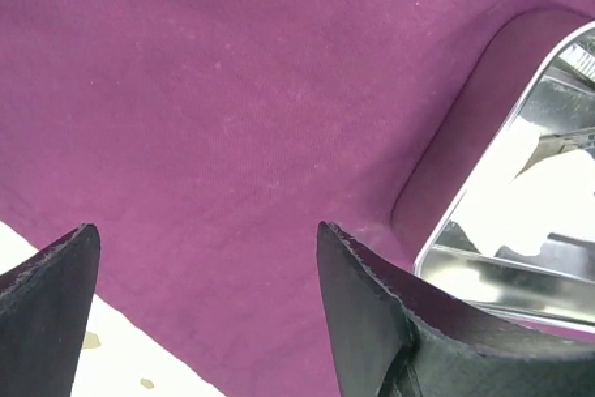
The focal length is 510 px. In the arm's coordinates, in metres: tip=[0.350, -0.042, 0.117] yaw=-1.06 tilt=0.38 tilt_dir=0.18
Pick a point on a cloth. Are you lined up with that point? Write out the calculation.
Cloth: pixel (197, 43)
Going straight down, the gripper lands at: (188, 97)
Gap right in the image ≈ 0.004 m
Gap up in the image ≈ 0.025 m
Image right, in the arm's axes = (cos(yaw), sin(yaw)) = (cos(-1.06), sin(-1.06)) = (0.489, -0.872)
Image up, in the arm's axes = (-sin(yaw), cos(yaw)) = (0.872, 0.489)
Move = gap right × image right + gap up × image up = 0.004 × (0.489, -0.872) + 0.025 × (0.872, 0.489) = (0.024, 0.009) m
New position = tip + move = (0.350, -0.042) + (0.024, 0.009) = (0.374, -0.033) m
Length of the move = √(0.024² + 0.009²) = 0.026 m
Lined up (within 0.02 m)? 0.026 ≥ 0.02, so no
